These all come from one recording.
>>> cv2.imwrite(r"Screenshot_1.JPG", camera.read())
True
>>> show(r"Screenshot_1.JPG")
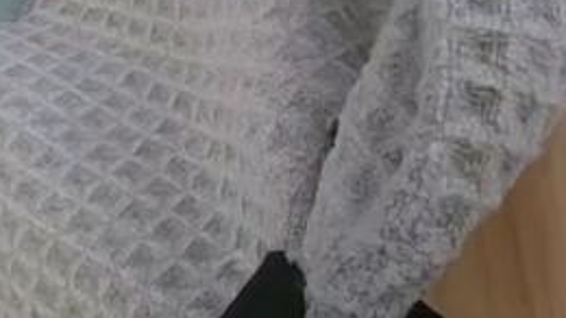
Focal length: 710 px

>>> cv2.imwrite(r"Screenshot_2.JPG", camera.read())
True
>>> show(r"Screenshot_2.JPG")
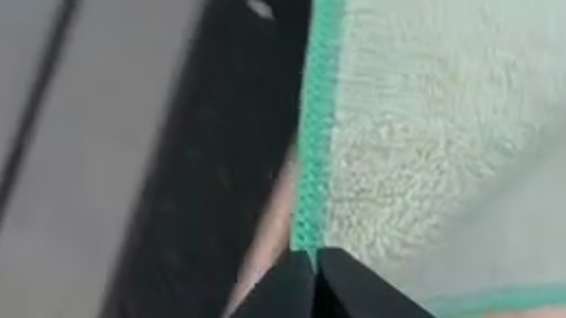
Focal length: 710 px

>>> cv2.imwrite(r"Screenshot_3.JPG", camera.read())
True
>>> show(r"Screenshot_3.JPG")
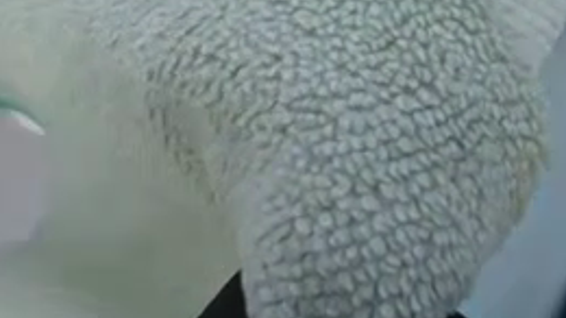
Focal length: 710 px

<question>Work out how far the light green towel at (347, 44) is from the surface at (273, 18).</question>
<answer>About 1.1 cm apart.</answer>
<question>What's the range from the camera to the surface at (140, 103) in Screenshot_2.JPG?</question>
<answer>Somewhere near 168.2 cm.</answer>
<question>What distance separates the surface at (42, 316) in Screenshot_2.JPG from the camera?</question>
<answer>About 177.2 cm.</answer>
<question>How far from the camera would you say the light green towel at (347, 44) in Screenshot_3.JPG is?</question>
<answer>Maybe 9.4 cm.</answer>
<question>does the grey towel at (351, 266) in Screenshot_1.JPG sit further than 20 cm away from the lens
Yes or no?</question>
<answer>No.</answer>
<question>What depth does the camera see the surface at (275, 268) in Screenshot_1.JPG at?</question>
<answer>9.7 cm, roughly.</answer>
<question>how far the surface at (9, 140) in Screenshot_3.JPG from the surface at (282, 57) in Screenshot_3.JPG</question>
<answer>Straight line: 22.4 cm.</answer>
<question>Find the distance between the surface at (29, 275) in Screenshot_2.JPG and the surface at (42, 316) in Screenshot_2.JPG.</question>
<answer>11.9 cm or so.</answer>
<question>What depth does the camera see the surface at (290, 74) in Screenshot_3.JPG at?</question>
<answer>The surface at (290, 74) in Screenshot_3.JPG sits about 9.4 cm away.</answer>
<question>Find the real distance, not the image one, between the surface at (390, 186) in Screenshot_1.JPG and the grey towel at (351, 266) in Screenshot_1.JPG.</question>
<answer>Roughly 1.1 cm in a straight line.</answer>
